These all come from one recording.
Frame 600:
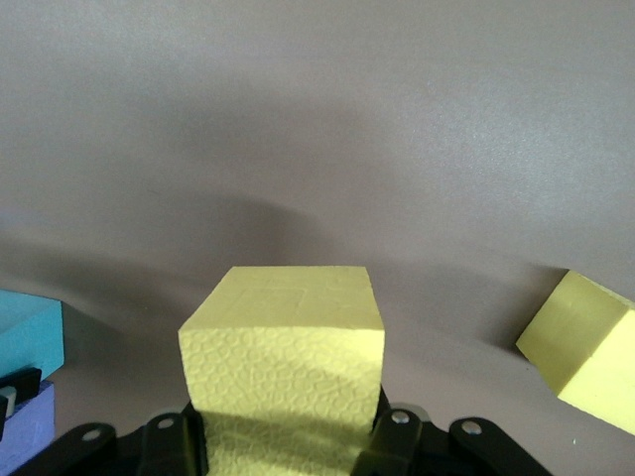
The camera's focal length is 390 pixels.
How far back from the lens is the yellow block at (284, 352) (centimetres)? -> 11
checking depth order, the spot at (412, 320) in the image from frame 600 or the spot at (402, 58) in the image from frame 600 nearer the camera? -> spot at (402, 58) in the image from frame 600
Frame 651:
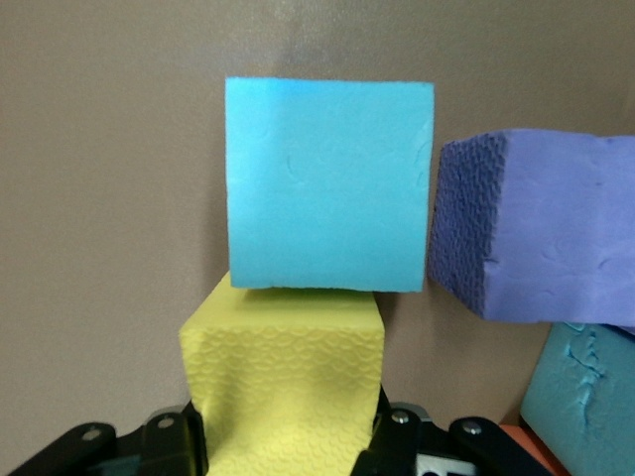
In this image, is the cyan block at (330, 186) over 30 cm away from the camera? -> no
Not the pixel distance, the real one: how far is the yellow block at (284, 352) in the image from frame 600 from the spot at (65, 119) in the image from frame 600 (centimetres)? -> 25
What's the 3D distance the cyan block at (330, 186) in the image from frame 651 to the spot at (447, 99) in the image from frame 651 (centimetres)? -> 9
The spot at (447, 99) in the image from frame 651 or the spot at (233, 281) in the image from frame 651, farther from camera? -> spot at (447, 99) in the image from frame 651
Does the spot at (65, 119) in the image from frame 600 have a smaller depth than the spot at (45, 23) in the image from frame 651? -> no
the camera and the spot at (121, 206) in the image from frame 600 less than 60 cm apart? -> yes
